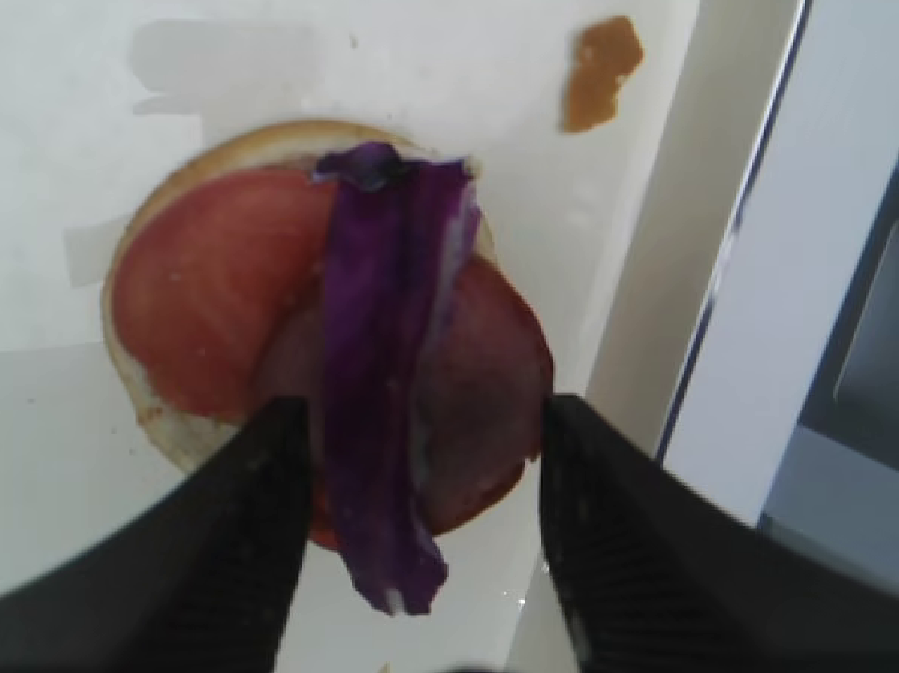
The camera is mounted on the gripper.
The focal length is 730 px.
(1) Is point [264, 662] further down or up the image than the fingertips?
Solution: Down.
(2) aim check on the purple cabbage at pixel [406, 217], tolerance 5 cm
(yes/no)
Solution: Yes.
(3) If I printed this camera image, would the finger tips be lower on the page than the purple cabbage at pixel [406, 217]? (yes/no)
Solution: Yes.
